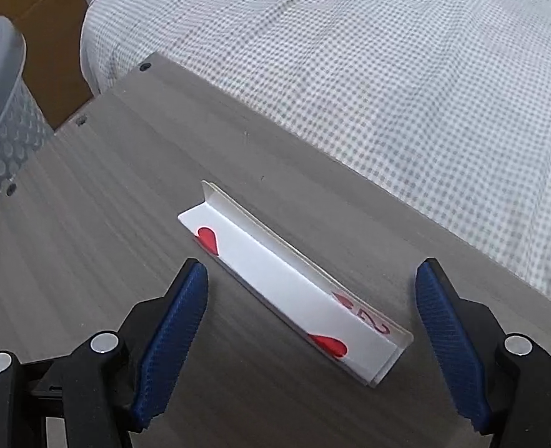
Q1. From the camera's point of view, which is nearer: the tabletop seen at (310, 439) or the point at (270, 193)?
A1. The nearer one is the tabletop seen at (310, 439).

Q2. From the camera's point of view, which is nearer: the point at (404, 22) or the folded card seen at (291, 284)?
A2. The nearer one is the folded card seen at (291, 284).

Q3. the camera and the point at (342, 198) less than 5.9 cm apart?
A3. No

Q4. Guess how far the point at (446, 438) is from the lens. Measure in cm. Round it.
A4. I'd say 10 cm.

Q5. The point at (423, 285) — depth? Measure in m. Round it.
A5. Somewhere near 0.11 m.

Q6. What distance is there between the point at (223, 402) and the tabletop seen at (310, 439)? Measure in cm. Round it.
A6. About 3 cm, straight-line.

